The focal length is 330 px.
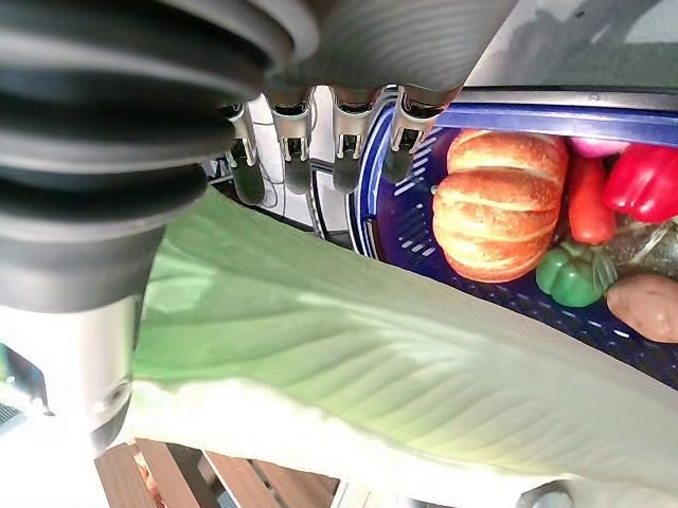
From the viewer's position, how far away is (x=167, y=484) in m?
0.616

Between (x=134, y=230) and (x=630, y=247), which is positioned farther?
(x=630, y=247)

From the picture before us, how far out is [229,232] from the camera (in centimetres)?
11.5

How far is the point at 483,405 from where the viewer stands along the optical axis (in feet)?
0.390

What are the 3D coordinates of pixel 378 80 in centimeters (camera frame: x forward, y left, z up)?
(9.5, -1.6, 5.3)

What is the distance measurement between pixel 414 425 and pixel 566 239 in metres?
0.417

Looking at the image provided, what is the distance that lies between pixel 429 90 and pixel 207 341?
103mm

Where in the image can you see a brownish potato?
(645, 307)

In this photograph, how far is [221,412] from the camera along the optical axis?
11.3 centimetres

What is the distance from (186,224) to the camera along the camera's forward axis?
0.365 feet

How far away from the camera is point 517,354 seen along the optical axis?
0.398 ft

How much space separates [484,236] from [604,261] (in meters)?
0.152

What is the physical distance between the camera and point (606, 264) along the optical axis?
0.404m

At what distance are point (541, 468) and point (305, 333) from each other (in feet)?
0.320

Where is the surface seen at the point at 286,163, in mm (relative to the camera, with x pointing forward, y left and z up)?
(157, 17, 49)

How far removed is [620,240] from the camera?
15.59 inches

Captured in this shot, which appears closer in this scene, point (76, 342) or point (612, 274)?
point (76, 342)

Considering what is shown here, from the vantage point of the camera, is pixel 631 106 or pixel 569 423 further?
pixel 631 106

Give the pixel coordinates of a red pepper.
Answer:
(635, 180)
